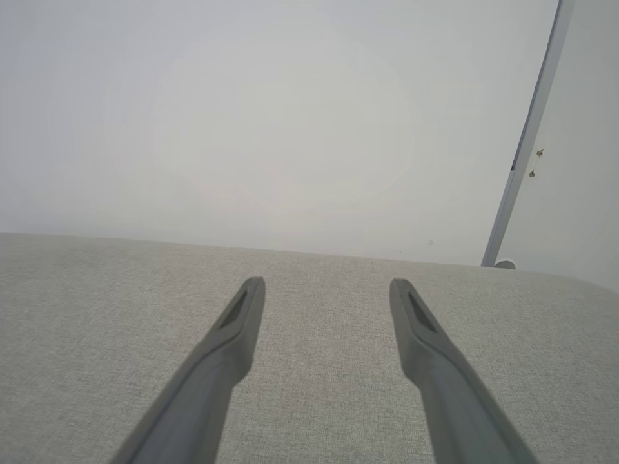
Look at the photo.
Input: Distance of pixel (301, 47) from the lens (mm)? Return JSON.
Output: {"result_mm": 424}
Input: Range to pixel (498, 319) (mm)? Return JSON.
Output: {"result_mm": 293}
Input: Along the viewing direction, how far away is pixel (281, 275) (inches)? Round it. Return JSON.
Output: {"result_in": 14}
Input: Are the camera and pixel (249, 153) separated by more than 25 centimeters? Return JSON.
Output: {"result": true}
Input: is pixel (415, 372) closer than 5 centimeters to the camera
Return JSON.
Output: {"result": false}
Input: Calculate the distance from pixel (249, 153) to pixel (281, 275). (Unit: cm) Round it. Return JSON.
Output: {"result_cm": 22}
